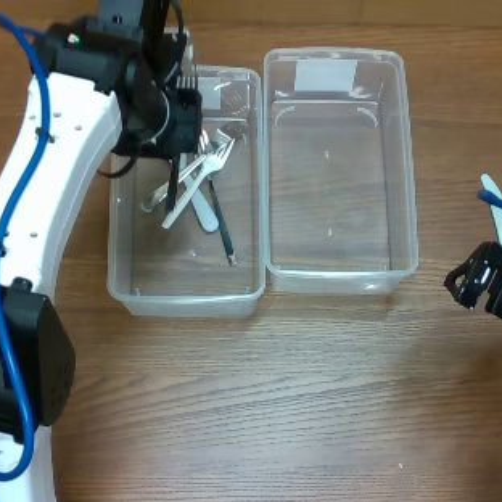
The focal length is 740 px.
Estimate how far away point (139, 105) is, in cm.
61.4
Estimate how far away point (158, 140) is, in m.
0.733
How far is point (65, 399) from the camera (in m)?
0.554
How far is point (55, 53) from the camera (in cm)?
55.5
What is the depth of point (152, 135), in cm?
71.5
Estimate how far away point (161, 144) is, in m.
0.738
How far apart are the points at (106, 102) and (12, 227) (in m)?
0.124
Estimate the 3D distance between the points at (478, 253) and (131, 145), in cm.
36.1
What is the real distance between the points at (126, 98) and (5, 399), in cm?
25.3
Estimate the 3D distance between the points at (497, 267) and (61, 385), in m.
0.418
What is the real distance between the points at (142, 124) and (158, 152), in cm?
7.5
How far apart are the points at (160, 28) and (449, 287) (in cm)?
37.8
